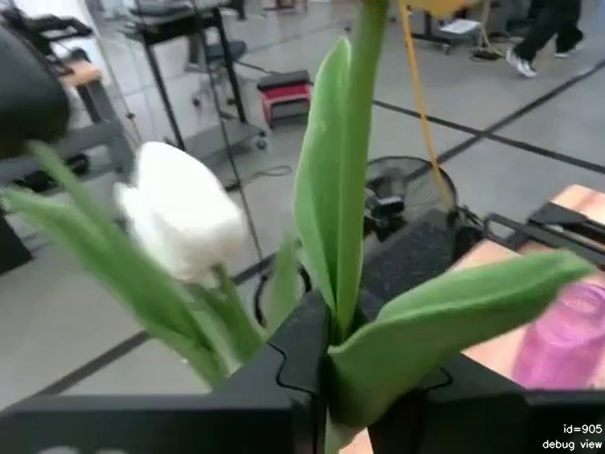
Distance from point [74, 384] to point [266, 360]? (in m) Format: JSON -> {"value_m": 1.83}
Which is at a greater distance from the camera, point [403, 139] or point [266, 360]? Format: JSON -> {"value": "point [403, 139]"}
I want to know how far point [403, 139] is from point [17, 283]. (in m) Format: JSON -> {"value_m": 2.46}
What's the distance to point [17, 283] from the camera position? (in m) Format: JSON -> {"value_m": 2.10}
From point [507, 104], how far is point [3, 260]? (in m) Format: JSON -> {"value_m": 3.39}
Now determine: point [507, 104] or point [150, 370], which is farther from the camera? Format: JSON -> {"value": "point [507, 104]"}
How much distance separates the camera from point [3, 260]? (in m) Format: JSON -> {"value_m": 2.12}
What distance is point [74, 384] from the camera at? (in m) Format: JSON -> {"value_m": 1.56}
